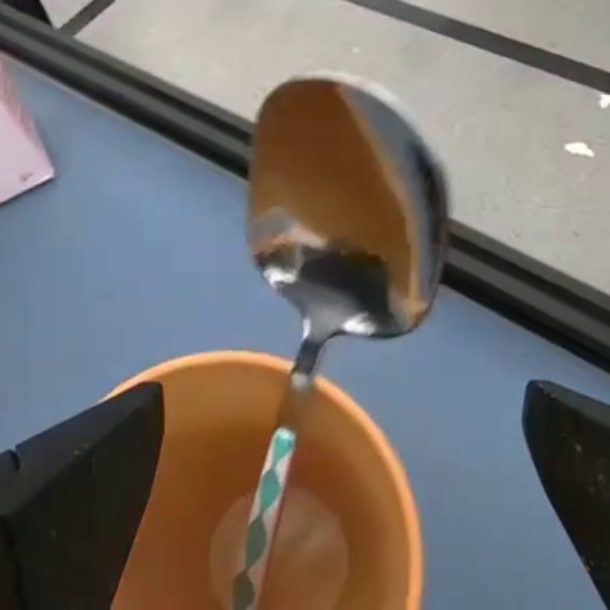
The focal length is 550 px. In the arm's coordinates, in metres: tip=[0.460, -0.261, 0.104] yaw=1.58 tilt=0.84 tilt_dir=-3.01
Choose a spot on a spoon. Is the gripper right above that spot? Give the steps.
Spoon: pixel (348, 197)
Spot straight below the gripper: (344, 403)
Gap right in the picture: about 0.004 m
Gap up in the picture: about 0.020 m
Picture right, in the arm's axes = (cos(yaw), sin(yaw)) = (cos(1.58), sin(1.58)) = (-0.009, 1.000)
Picture up, in the arm's axes = (-sin(yaw), cos(yaw)) = (-1.000, -0.009)
Move = gap right * picture right + gap up * picture up = 0.004 * (-0.009, 1.000) + 0.020 * (-1.000, -0.009) = (-0.020, 0.004) m
Goal = tip + move = (0.460, -0.261) + (-0.020, 0.004) = (0.440, -0.257) m
Length of the move = sqrt((-0.020)^2 + 0.004^2) = 0.02040 m
Lined up (within 0.02 m)? 0.02040 >= 0.02, so no
